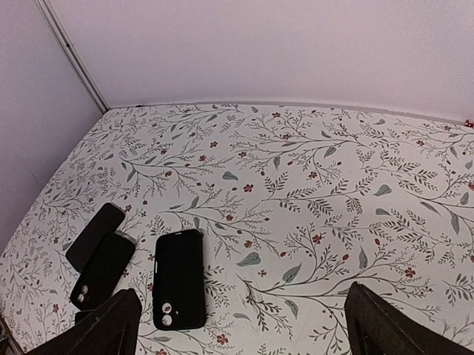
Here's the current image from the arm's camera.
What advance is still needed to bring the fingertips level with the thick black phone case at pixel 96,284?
The thick black phone case at pixel 96,284: 18.0 cm.
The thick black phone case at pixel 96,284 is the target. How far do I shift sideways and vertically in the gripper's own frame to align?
The alignment correction needed for the thick black phone case at pixel 96,284 in the end effector's frame is 23.8 cm left and 22.7 cm down.
